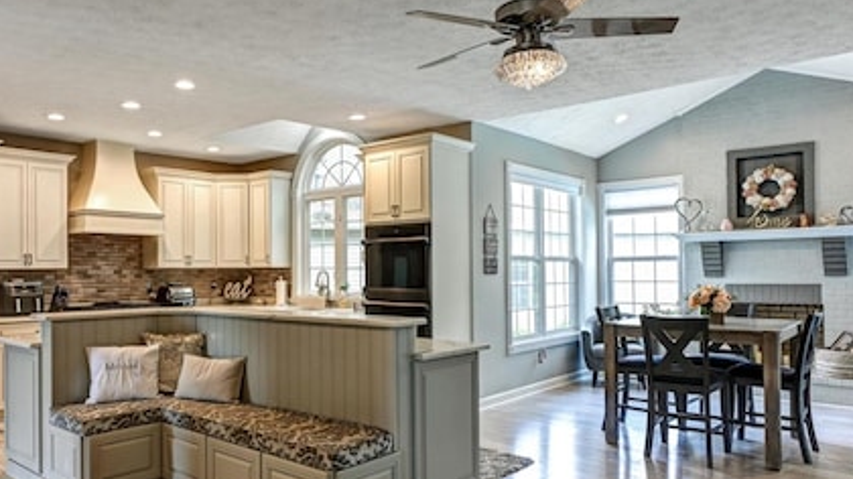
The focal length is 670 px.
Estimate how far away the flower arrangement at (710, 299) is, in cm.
494.5
